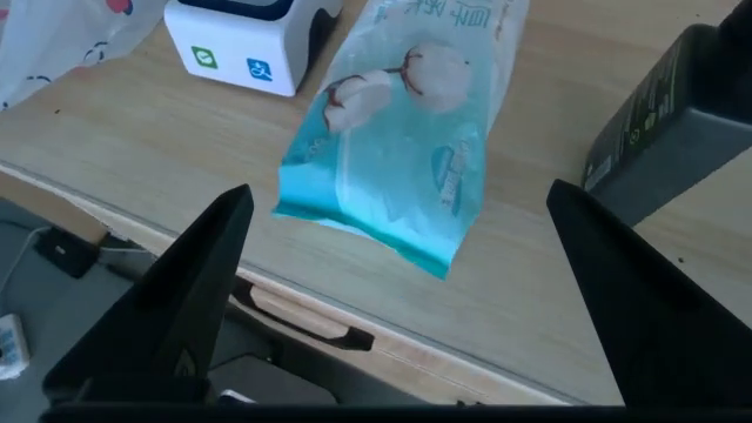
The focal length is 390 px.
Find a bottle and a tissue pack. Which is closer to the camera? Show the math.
Bottle: at (670, 129), depth: about 16.9 cm
Tissue pack: at (400, 129), depth: about 19.7 cm
Compare the depths: 16.9 < 19.7
Closer: bottle
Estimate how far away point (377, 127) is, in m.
0.198
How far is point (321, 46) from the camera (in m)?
0.308
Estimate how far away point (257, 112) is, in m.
0.303
